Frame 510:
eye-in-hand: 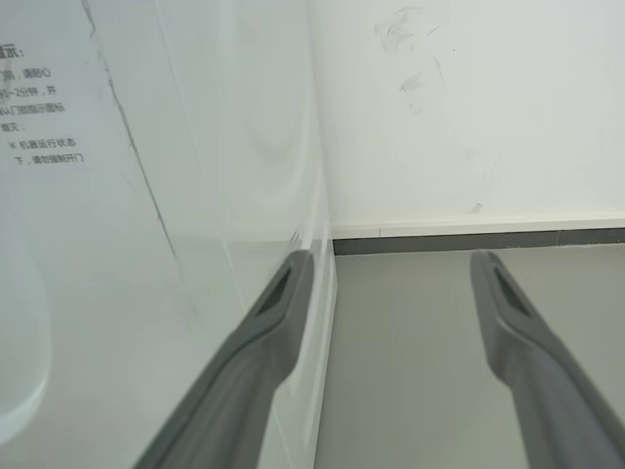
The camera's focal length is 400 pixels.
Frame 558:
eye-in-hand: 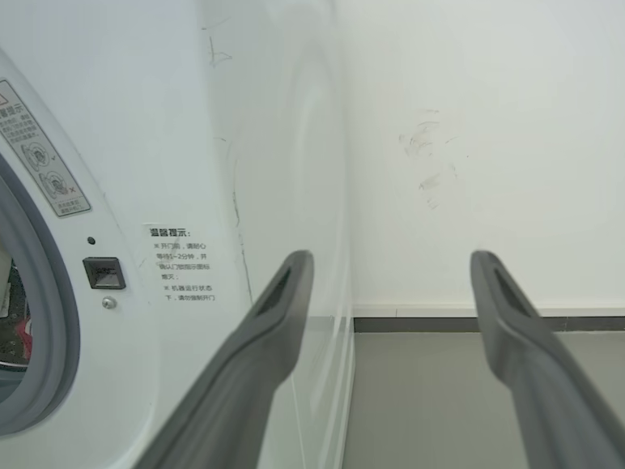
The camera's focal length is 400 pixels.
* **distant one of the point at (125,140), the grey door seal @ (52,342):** the grey door seal @ (52,342)
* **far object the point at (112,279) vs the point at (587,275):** the point at (587,275)
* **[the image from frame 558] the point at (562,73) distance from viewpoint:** 68.3cm
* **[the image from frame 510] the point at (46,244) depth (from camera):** 21.0cm
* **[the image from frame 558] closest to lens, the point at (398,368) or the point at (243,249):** the point at (243,249)
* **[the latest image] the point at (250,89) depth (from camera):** 25.2cm
